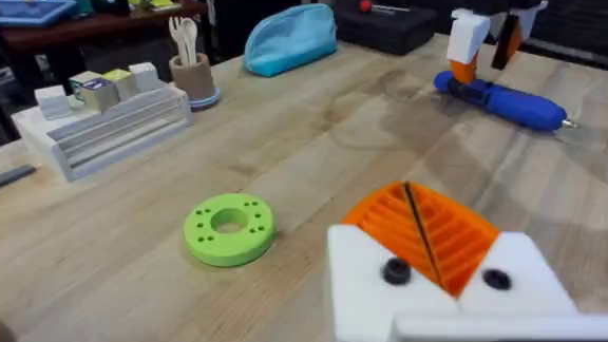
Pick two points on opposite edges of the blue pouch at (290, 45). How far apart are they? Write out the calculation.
Physical size ≈ 9.8 cm
Edges: (279, 13), (298, 65)
Apparent size = sqrt((298 - 279)^2 + (65 - 13)^2) = 55 px
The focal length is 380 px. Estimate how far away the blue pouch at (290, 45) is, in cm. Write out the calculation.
Distance = focal length * physical size / apparent size = 380 * 9.8 / 55 = 67.7 cm
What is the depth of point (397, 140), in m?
0.544
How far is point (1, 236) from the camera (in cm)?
38.9
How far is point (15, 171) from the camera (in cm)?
46.6
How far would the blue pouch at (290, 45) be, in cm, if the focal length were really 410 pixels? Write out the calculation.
Distance = focal length * physical size / apparent size = 410 * 9.8 / 55 = 73.1 cm
